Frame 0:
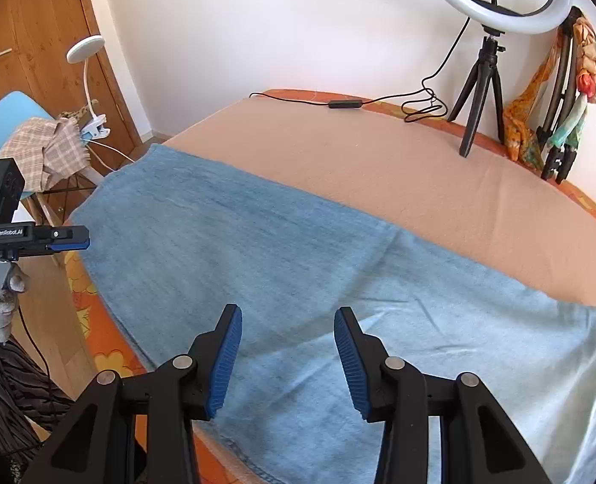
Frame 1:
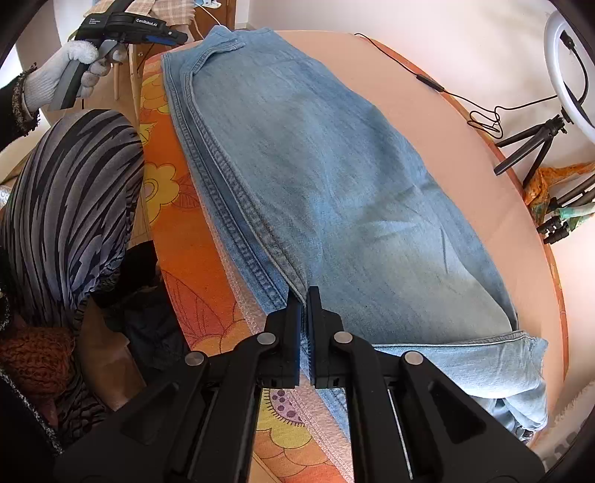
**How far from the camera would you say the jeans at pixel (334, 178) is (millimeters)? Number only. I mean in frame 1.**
195

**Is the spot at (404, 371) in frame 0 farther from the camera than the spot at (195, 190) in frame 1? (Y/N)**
N

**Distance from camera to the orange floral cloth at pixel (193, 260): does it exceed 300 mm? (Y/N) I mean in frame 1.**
N

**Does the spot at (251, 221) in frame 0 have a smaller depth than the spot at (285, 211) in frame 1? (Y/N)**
N

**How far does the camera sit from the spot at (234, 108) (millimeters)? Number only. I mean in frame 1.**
219

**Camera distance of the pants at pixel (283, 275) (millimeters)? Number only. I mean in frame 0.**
223

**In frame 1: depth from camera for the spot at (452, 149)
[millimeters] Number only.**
286

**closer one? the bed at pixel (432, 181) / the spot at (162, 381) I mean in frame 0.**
spot at (162, 381)

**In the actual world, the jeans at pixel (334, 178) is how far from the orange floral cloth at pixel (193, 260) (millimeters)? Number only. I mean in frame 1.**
135

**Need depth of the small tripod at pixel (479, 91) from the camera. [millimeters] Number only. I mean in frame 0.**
281

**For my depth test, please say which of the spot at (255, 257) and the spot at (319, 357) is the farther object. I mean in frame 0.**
spot at (255, 257)

